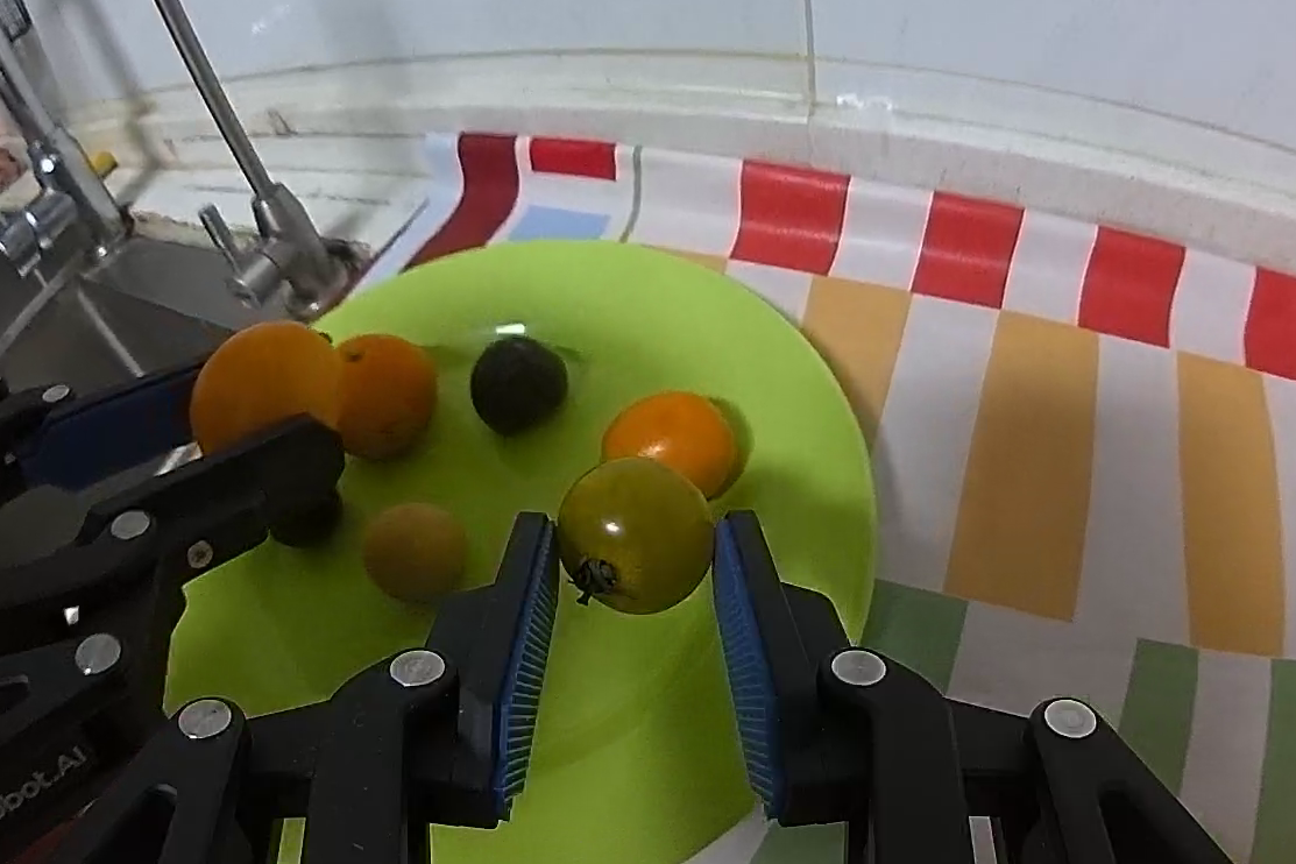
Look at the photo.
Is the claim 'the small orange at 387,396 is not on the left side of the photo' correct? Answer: No
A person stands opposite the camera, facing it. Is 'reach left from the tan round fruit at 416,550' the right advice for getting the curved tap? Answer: No
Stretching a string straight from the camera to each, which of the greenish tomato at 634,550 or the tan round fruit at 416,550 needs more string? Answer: The tan round fruit
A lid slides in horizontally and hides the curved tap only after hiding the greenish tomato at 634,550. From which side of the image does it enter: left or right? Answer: Right
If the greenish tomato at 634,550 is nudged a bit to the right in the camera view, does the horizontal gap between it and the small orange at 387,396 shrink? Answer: No
